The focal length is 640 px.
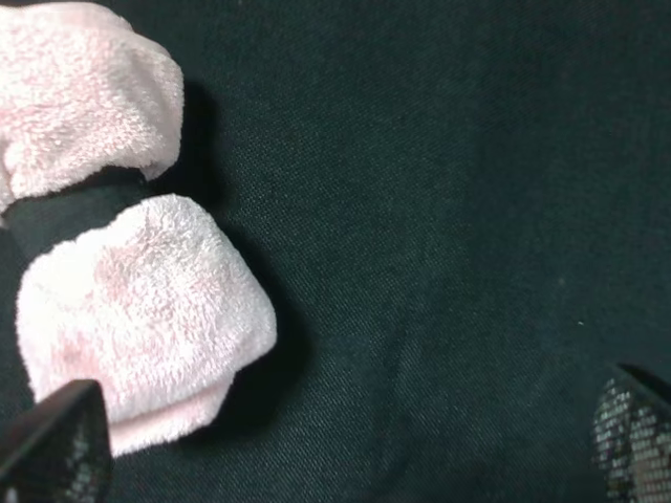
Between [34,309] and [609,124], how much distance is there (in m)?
0.292

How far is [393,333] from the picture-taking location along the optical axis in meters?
0.329

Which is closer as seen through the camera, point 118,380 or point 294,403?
point 118,380

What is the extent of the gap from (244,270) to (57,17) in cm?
12.2

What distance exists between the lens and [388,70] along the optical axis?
0.328 metres

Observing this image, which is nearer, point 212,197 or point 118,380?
point 118,380

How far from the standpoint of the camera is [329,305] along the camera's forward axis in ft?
1.063

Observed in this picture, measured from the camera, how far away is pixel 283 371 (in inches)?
12.62

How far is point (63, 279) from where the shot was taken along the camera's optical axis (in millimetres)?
232

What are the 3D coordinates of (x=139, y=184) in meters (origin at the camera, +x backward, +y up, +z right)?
(-0.267, 0.028, -0.082)

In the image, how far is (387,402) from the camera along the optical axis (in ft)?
1.077

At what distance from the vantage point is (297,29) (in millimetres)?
322

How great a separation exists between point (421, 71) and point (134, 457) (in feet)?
0.786

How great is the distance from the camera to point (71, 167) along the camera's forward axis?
9.46 inches

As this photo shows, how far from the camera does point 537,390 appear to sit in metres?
0.340

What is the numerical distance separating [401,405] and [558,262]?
0.112m

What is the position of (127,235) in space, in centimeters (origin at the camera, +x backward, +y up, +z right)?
(-24.1, 0.7, -7.9)

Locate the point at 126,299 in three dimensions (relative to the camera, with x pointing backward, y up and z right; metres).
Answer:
(-0.232, -0.017, -0.076)

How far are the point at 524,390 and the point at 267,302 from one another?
0.150 metres

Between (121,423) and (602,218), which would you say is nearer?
(121,423)

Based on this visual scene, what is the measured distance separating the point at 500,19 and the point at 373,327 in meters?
0.174
